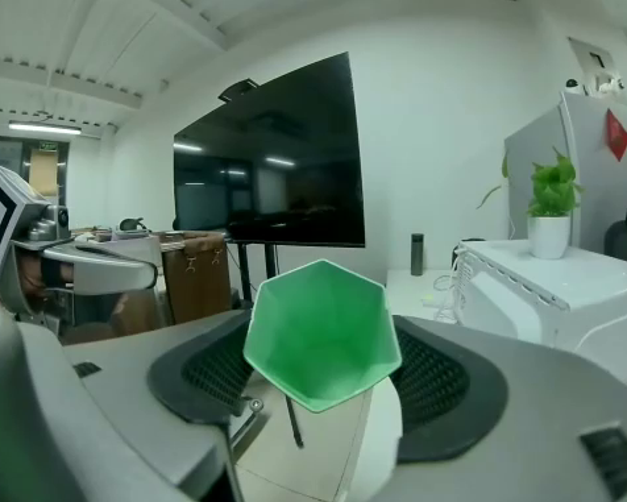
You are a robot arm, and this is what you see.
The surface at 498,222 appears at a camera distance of 83.9 centimetres.
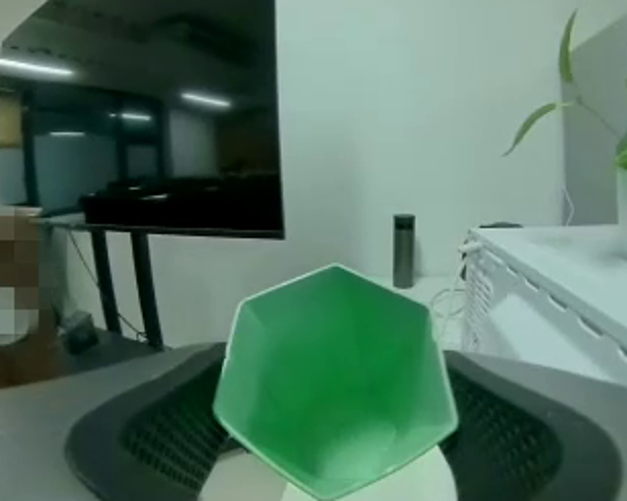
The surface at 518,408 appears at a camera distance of 5.7 centimetres.
